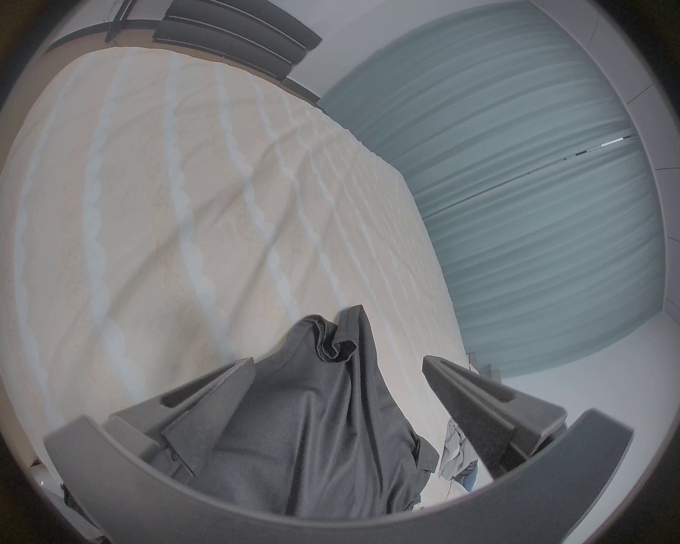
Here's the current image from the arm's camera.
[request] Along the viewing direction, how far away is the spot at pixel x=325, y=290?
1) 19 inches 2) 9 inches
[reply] 2
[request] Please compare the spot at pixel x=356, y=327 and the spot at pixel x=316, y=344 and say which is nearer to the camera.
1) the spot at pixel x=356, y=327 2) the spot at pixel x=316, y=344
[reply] 2
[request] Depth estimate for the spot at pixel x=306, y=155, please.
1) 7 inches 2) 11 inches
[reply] 2
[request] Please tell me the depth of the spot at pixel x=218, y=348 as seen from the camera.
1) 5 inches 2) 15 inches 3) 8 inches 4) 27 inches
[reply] 1
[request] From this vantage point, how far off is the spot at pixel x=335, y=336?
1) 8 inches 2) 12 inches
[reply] 1
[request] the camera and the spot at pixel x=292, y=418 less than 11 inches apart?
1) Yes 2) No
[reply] 1
